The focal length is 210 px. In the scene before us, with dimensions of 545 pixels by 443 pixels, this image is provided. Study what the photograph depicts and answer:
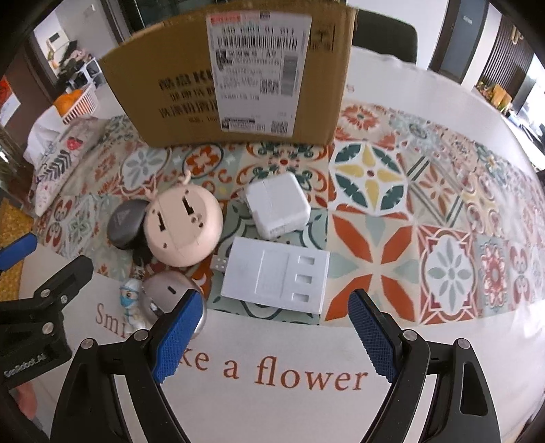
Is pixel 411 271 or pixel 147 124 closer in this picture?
pixel 411 271

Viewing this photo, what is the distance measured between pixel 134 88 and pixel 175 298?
0.664 feet

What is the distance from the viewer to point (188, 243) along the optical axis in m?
0.151

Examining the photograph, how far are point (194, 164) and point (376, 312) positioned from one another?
0.741 ft

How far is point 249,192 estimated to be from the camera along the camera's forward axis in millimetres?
167

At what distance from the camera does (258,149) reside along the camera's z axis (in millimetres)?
226

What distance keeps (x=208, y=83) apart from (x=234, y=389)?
261 mm

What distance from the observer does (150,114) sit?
182mm

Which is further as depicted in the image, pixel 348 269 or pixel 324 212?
pixel 324 212

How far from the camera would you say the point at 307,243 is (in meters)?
0.177

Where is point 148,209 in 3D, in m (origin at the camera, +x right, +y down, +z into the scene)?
(-0.108, -0.012, 0.162)

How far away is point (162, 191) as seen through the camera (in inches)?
8.45

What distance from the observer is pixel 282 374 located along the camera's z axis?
0.134 meters

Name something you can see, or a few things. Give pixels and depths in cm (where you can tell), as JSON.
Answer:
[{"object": "tabletop", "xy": [512, 353]}, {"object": "white power strip", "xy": [275, 273], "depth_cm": 15.3}]

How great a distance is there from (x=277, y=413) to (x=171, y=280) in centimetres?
14.0

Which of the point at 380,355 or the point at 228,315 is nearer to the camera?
the point at 380,355

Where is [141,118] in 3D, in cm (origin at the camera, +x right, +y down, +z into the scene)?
(-15.0, -12.1, 18.7)

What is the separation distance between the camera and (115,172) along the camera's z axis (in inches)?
9.39
